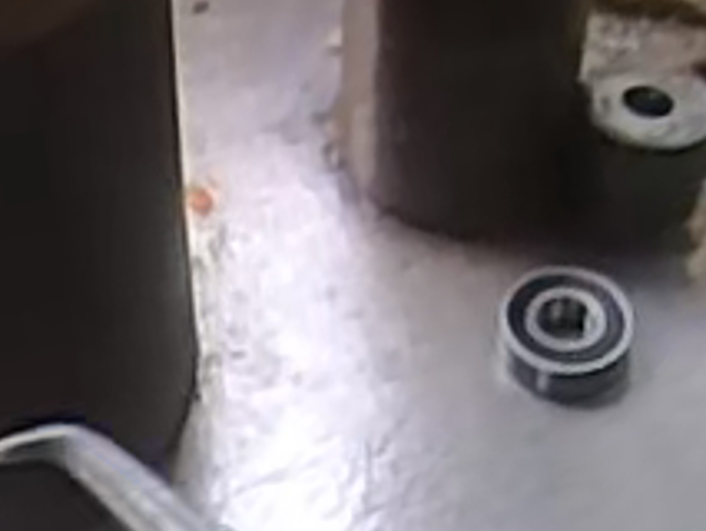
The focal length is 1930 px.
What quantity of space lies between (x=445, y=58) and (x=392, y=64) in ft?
0.044

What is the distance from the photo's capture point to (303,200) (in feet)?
1.719

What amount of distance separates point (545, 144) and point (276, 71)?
0.093 m

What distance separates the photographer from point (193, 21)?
570mm

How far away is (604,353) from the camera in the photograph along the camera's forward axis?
1.595 ft

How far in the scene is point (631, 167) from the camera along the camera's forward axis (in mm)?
503

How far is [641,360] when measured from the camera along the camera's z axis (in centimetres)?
49.1

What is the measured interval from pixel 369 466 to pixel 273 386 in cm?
3.5

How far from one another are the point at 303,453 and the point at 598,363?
0.079m

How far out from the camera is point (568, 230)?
51.1 cm

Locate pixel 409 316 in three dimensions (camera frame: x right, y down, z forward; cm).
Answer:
(1.5, 1.3, 50.1)

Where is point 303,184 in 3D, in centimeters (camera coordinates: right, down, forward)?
(-1.4, -2.2, 52.9)

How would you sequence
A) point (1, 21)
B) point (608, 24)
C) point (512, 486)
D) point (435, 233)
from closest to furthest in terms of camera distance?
point (1, 21) → point (512, 486) → point (435, 233) → point (608, 24)

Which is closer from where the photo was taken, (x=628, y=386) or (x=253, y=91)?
(x=628, y=386)

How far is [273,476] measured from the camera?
1.521 ft

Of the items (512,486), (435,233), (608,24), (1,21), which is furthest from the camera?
(608,24)

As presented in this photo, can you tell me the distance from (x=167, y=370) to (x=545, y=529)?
100 mm

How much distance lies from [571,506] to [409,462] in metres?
0.041

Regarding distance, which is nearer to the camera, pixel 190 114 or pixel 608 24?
pixel 190 114

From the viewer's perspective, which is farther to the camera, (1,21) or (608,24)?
(608,24)

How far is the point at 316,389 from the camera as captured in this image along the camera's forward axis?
1.582ft

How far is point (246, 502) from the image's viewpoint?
0.458 meters

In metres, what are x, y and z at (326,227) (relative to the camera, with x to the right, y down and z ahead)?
(-0.007, -0.010, 0.518)
